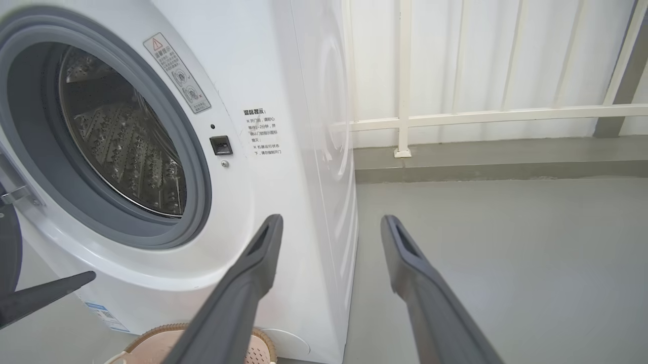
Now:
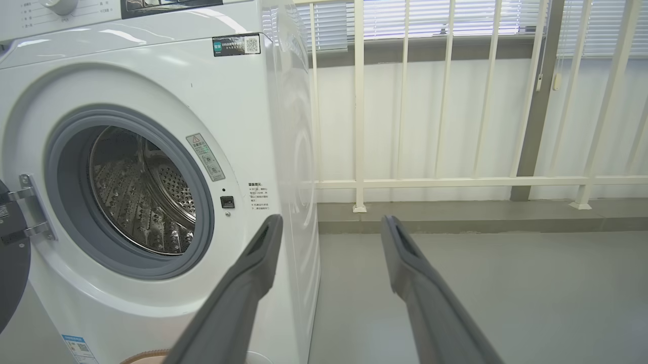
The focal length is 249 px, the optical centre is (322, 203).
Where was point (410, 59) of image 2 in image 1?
out of view
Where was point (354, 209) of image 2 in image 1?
[396, 154]
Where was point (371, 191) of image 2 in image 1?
[417, 131]
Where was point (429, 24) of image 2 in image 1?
out of view
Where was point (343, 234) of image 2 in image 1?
[383, 183]
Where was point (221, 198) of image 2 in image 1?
[212, 140]
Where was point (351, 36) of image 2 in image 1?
out of view
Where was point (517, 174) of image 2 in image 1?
[614, 100]
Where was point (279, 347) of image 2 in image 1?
[312, 327]
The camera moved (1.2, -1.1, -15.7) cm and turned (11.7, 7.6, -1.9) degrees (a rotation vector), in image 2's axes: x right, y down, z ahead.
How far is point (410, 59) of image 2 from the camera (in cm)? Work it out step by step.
Match in image 1: out of view, so can't triangulate
Depth by eye ~ 122.1 cm
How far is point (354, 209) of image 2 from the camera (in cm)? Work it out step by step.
Match in image 1: (396, 154)
Lens distortion: small
Corrected for the turn = (396, 154) rotated by (-11.7, -7.6, 1.9) degrees = (361, 208)
Parallax in x = 361 - 354 = 7 px, too small to triangulate
Depth by eye ~ 139.1 cm
